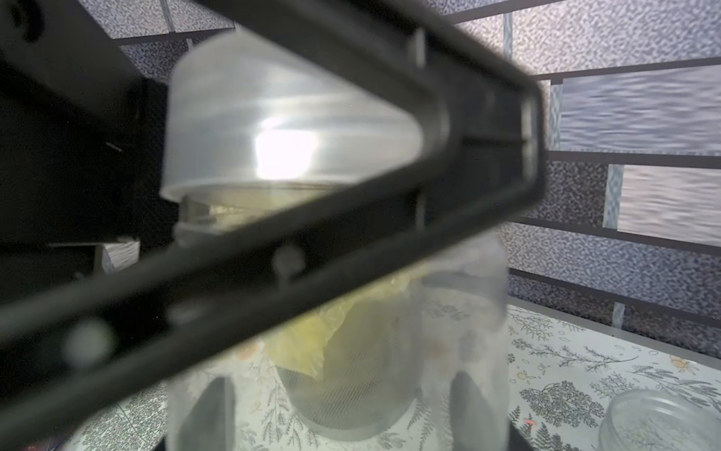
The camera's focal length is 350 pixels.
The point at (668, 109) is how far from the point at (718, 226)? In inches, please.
5.1 inches
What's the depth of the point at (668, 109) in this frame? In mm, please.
388 millimetres
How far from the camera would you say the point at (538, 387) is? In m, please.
0.426 metres
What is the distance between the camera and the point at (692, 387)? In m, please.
0.406 metres
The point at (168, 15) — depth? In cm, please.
58.0 centimetres
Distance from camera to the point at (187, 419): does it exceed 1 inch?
Yes
